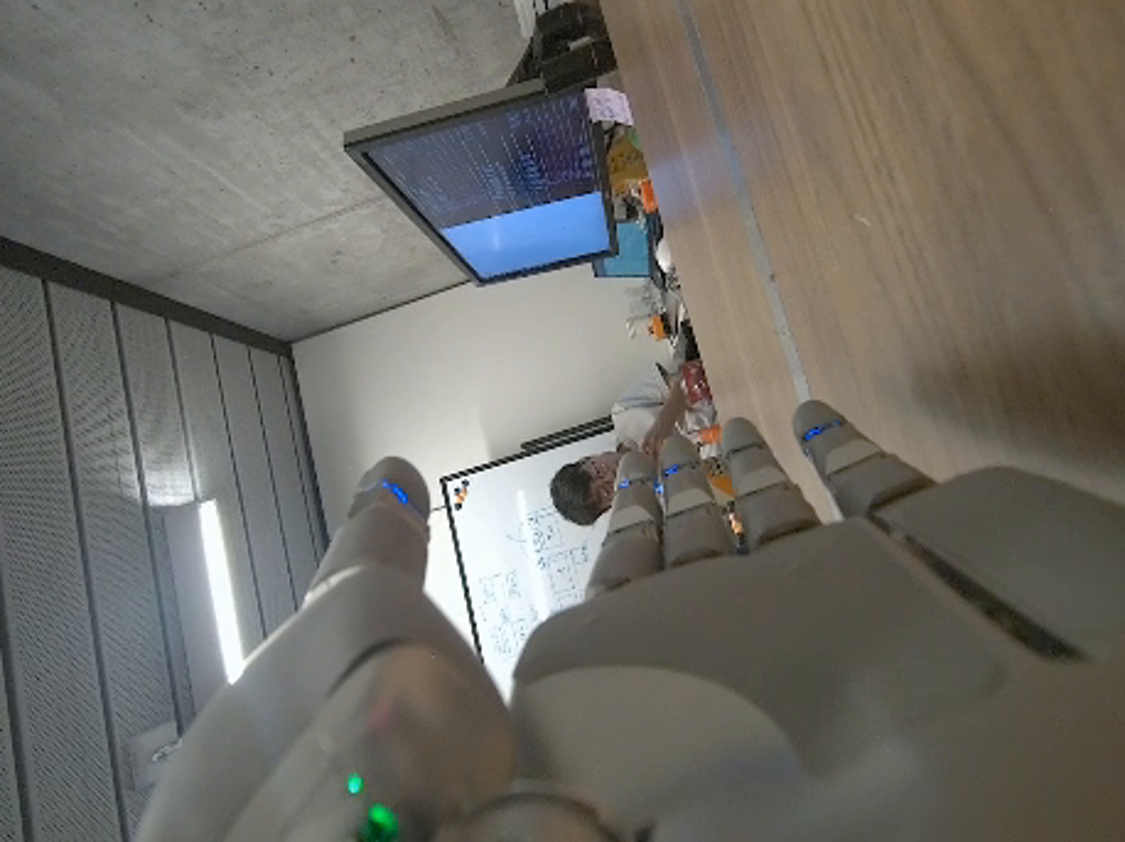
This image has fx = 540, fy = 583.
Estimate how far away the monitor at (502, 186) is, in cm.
96.2
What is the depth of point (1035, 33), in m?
0.096
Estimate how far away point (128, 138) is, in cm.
126.0
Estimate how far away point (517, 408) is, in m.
2.319
